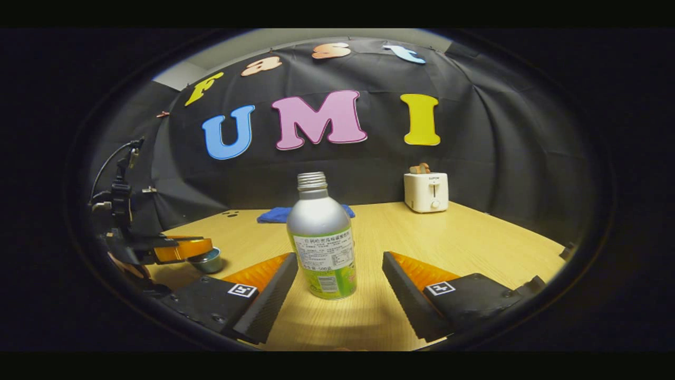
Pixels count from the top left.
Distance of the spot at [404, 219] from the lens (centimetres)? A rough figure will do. 48 centimeters
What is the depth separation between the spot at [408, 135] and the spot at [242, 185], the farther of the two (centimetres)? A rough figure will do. 15 centimeters
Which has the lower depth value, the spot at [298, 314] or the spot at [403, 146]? the spot at [298, 314]
